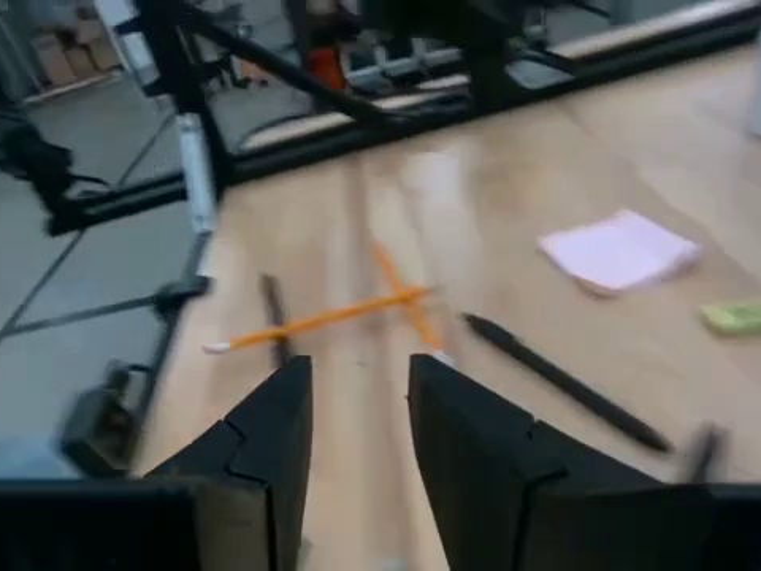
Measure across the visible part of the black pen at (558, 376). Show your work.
Physical size ~ 14.1 cm
Edge pixels: (465, 314), (669, 451)
Apparent size = sqrt((669 - 465)**2 + (451 - 314)**2) = 246 px
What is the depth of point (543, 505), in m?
0.055
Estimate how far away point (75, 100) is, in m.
5.521
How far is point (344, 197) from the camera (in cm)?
56.8
